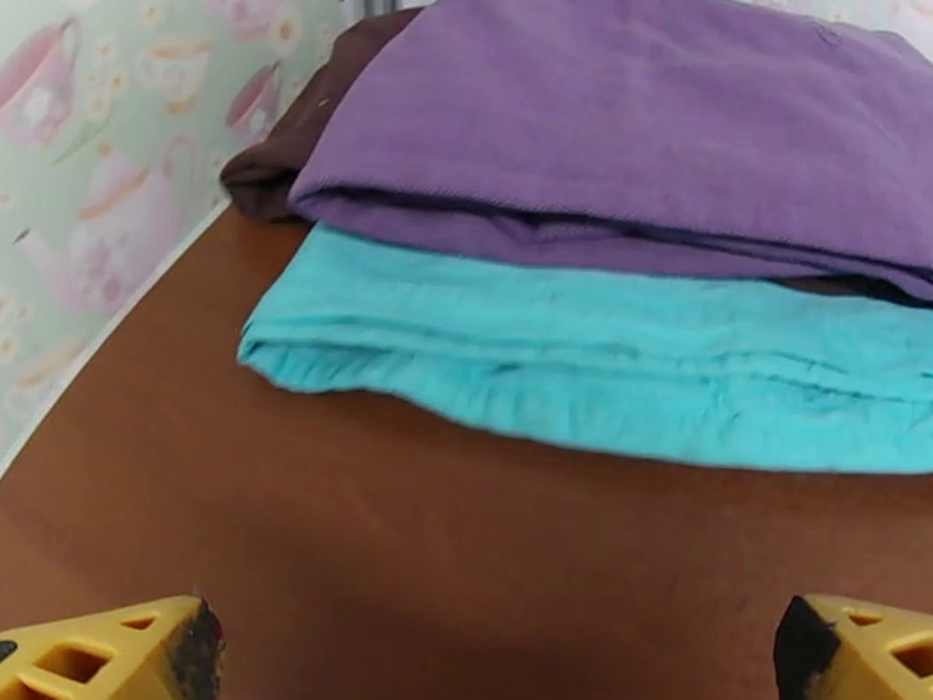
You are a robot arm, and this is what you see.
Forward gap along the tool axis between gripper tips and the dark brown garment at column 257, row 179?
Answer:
8.7 inches.
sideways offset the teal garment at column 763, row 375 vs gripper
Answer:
Right by 3.3 inches.
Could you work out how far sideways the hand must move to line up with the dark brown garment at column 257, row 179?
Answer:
Left by 4.7 inches.
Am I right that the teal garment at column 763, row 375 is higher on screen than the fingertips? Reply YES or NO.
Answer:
YES.
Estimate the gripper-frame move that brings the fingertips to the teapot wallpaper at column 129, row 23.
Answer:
Left by 8.0 inches / up by 4.1 inches / forward by 9.8 inches.
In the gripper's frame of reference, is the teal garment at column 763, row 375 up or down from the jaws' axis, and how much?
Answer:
Down by 1.0 inches.
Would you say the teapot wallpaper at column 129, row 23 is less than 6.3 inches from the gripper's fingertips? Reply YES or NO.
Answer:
NO.
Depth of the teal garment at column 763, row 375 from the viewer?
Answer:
8.0 inches.
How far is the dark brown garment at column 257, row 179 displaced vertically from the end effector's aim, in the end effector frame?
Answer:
Up by 0.6 inches.
